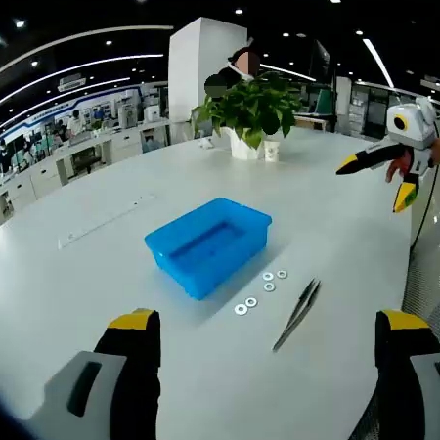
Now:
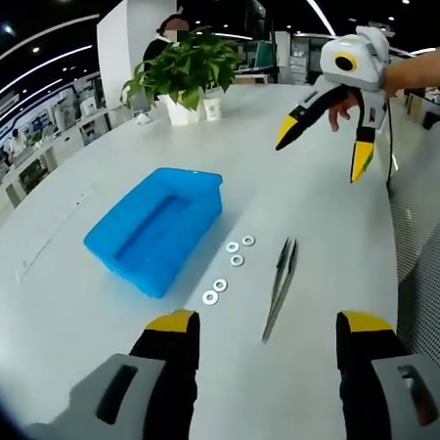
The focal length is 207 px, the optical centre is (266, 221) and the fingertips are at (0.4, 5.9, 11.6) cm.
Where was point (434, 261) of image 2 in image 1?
[437, 326]
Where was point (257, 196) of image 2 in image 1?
[298, 239]
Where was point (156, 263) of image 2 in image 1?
[204, 272]
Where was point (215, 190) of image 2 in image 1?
[264, 228]
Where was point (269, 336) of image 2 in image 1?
[279, 348]
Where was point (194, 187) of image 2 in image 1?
[246, 221]
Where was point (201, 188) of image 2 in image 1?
[253, 224]
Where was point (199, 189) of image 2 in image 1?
[251, 224]
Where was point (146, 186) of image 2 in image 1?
[206, 210]
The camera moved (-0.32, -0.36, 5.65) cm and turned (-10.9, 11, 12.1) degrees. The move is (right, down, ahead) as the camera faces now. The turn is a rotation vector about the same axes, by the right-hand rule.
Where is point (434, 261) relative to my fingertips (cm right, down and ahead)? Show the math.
In image 1: (437, 326)
Lens distortion: too large to triangulate
Depth by eye ≈ 18.4 cm
Right of the camera ≈ 20.1 cm
Down from the camera ≈ 4.9 cm
Offset = (right, down, depth) − fingertips = (20.1, 4.9, 18.4) − (0.4, 5.9, 11.6) = (19.7, -1.0, 6.8) cm
Would closing now pinch that exact spot? no
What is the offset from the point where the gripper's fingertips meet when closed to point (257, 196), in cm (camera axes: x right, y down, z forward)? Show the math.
In image 1: (298, 239)
Lens distortion: small
Without the rotation = (298, 239) rotated by (10.9, -11, -12.1) degrees = (257, 197)
Disparity in y = 197 − 196 = 1 px, too small to triangulate
Depth by eye ≈ 30.6 cm
Right of the camera = (x − centre x) × depth ÷ focal length = (257 − 266) × 30.6 ÷ 207 = -1.3 cm
Down from the camera = (y − centre y) × depth ÷ focal length = (196 − 221) × 30.6 ÷ 207 = -3.7 cm
Offset = (right, down, depth) − fingertips = (-1.3, -3.7, 30.6) − (0.4, 5.9, 11.6) = (-1.7, -9.6, 19.0) cm
Would closing now pinch that exact spot? no
